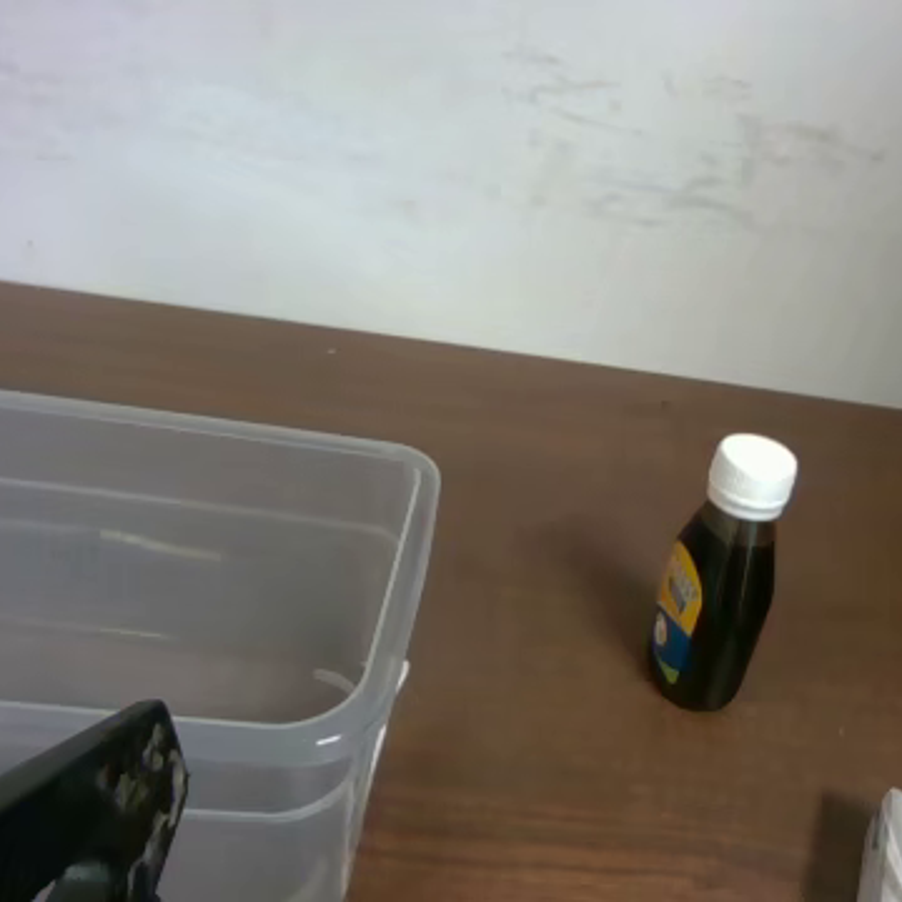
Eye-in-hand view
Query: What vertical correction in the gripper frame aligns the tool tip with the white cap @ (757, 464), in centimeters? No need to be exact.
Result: 6 cm down
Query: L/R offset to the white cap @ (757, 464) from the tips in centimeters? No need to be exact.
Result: 7 cm right
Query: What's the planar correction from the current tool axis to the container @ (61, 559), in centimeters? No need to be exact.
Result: 19 cm left and 9 cm down
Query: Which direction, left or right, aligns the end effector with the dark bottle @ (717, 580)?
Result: right
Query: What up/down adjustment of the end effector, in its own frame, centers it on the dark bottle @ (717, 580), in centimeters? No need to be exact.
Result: 10 cm down
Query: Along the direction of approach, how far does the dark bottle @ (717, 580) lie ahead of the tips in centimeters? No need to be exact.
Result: approx. 19 cm
